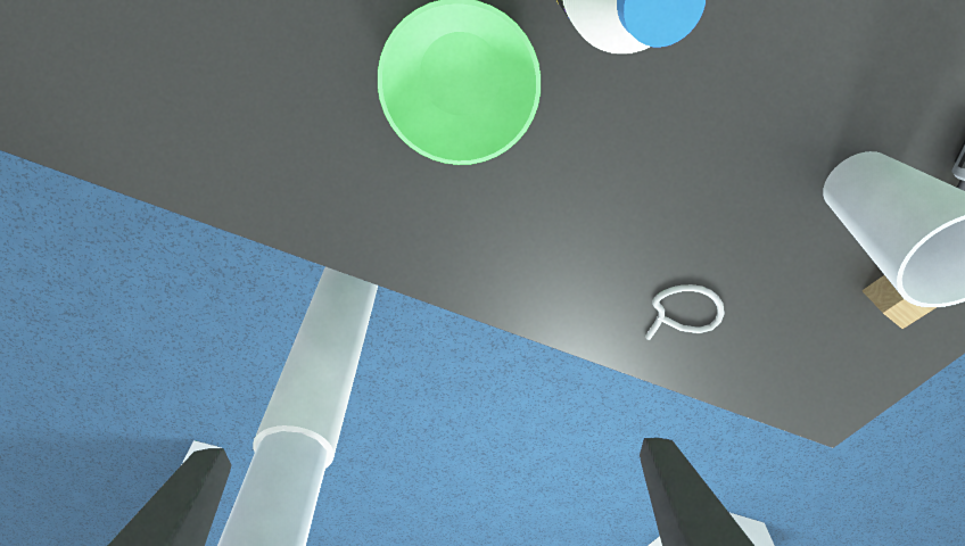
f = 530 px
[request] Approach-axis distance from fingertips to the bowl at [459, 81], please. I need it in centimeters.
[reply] Around 31.4 centimeters forward.
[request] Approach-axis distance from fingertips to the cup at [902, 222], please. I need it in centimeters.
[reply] Around 22.1 centimeters forward.
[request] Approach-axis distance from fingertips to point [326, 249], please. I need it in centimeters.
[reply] Around 32.0 centimeters forward.
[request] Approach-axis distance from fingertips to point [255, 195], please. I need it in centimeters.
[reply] Around 32.1 centimeters forward.
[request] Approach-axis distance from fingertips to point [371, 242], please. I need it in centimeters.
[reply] Around 32.0 centimeters forward.
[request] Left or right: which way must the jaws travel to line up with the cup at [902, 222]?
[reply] Going by the photo, right.
